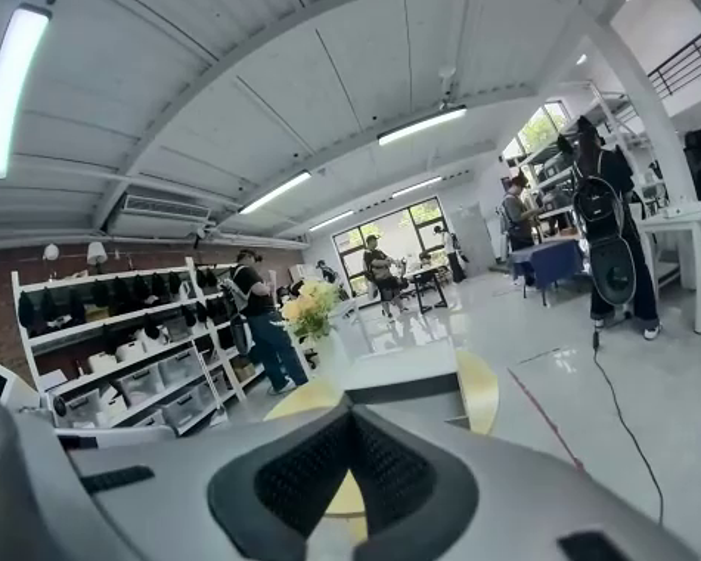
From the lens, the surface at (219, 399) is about 2.11m away.
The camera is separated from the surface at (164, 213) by 2.23m.
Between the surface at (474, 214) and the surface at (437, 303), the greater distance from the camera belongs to the surface at (474, 214).
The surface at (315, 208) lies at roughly 4.88m from the camera.
